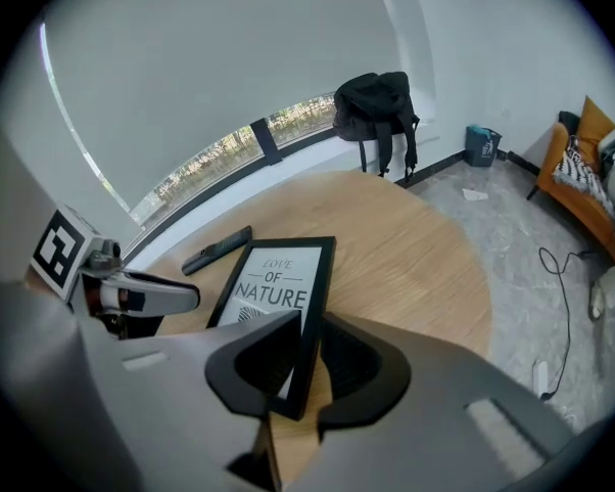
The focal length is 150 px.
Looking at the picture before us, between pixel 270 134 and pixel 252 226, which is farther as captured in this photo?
pixel 270 134

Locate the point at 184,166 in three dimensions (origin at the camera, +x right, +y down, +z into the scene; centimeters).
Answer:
(-65.3, -40.7, 62.8)

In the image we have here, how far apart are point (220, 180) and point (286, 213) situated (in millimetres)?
675

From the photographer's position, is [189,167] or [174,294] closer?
[174,294]

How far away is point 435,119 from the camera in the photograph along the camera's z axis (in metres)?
0.554

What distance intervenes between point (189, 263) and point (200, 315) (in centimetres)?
12.6

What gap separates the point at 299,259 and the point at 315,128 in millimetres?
880

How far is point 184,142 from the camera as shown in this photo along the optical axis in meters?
0.476

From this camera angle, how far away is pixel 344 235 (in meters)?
0.219

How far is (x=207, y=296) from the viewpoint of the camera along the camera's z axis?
0.774 ft

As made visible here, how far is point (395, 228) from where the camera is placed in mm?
196

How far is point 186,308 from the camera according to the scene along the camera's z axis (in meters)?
0.153

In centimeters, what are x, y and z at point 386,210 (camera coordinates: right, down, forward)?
(12.4, -5.5, 22.1)

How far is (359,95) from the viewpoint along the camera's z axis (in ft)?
1.384

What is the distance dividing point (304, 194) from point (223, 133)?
54.6 cm

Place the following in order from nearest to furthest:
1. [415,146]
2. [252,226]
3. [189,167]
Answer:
1. [252,226]
2. [415,146]
3. [189,167]

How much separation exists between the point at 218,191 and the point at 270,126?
17.63 inches

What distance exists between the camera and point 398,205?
0.219 m

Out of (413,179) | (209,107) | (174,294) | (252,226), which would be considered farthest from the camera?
(413,179)

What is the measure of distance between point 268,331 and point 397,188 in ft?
0.944

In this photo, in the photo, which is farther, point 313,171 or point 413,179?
point 413,179

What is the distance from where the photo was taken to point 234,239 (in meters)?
0.286

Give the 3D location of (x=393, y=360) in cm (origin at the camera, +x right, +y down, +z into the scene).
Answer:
(3.5, 4.8, 5.1)
